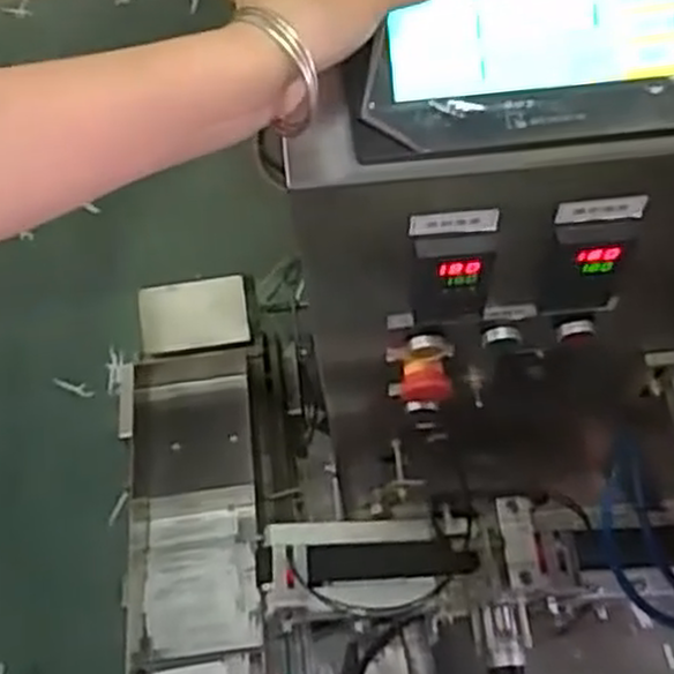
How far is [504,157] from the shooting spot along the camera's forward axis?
448 mm

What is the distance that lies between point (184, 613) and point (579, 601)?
40.1 cm

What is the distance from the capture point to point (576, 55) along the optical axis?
1.432 feet

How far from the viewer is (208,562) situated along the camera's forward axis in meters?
0.99

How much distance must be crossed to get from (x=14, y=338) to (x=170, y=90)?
1.23 metres

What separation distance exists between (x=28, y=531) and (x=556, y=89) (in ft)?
3.83

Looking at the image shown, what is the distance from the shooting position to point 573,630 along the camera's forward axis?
113.8cm

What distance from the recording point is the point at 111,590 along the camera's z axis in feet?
4.30

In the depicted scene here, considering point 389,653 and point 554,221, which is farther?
point 389,653

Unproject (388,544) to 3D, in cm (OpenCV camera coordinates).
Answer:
(5.0, 19.2, 89.6)

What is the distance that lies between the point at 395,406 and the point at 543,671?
422 millimetres

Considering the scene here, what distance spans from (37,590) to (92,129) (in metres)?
1.13

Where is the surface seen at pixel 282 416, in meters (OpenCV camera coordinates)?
(-0.065, 0.087, 1.072)

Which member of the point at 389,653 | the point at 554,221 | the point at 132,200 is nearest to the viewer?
the point at 554,221

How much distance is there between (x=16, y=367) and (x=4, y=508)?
0.721ft

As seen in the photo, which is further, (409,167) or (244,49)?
(409,167)

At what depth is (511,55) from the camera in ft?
1.42

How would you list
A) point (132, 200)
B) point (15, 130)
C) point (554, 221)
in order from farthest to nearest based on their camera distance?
point (132, 200) → point (554, 221) → point (15, 130)

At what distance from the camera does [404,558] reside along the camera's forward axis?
89.2cm

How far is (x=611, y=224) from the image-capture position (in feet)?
1.66

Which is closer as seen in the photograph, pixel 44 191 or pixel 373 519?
pixel 44 191

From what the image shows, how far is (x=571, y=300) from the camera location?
59.5 centimetres

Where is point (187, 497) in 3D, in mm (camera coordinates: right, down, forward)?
(-169, 173, 1035)
